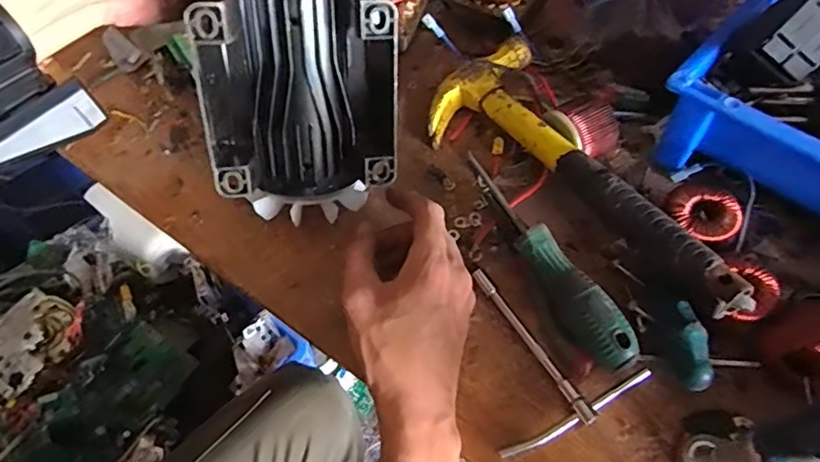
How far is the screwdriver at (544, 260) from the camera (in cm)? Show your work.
Edge pixels: (467, 159), (639, 348)
Real size across the view ≈ 18.3 cm
Size in the image = √((639 − 467)² + (348 − 159)²) = 256 px
Focal length ≈ 550 px
Distance = focal length × real size / size in the image = 550 × 18.3 / 256 = 39.3 cm
